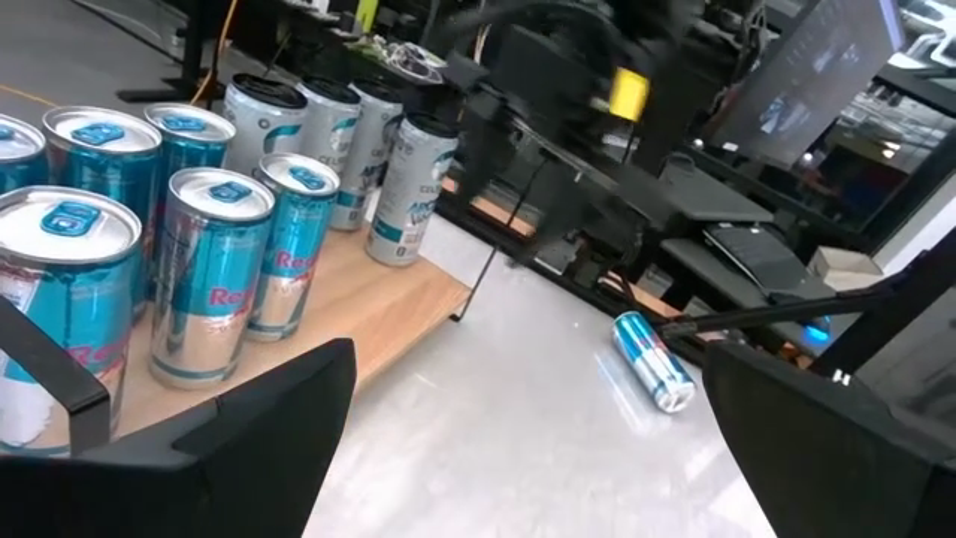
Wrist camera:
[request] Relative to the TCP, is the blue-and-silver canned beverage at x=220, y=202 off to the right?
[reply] No.
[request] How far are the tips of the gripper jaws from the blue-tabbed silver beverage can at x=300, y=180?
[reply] About 10 inches.
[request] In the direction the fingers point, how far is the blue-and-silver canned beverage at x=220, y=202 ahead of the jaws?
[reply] About 6 inches.
